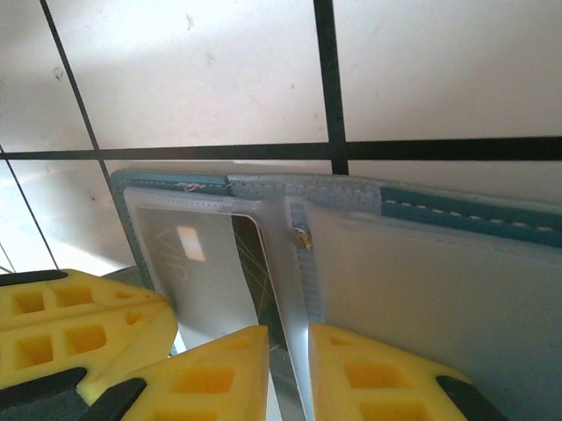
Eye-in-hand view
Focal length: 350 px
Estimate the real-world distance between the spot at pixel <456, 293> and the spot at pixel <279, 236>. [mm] roughly 40 millimetres
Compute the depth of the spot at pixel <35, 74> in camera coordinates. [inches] roughly 5.3 inches
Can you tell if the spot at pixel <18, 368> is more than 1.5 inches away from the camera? yes
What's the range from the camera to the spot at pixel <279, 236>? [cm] roughly 8.4 centimetres
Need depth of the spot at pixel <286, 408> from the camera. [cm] roughly 11.4 centimetres
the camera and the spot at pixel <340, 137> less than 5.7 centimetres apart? no
